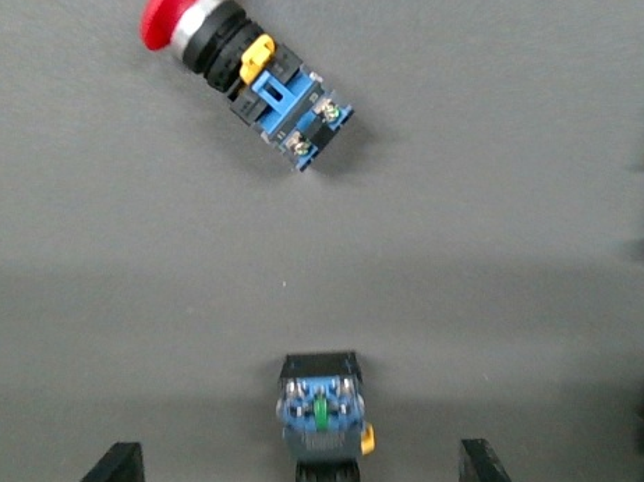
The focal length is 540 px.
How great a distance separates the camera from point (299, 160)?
0.200m

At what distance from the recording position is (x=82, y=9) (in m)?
0.220

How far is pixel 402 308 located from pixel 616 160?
10.9 centimetres

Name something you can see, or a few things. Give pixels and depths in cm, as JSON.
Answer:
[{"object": "red button", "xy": [325, 445], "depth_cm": 22.1}]

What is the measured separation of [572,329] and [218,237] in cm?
16.3

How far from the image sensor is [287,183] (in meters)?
0.230

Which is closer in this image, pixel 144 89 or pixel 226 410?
pixel 144 89

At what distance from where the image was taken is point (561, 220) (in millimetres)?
229

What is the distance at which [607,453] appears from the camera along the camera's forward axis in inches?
9.80

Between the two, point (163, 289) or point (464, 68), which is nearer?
point (464, 68)

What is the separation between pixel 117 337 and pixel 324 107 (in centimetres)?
14.1

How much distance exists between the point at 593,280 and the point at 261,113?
0.159 meters

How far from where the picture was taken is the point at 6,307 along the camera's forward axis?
0.245 meters

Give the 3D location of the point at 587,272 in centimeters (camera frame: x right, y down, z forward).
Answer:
(11.7, 1.4, 23.3)

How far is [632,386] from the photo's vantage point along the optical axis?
0.242m

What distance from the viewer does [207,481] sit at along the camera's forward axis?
0.259 m

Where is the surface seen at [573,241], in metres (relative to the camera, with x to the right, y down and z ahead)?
(0.109, 0.000, 0.230)
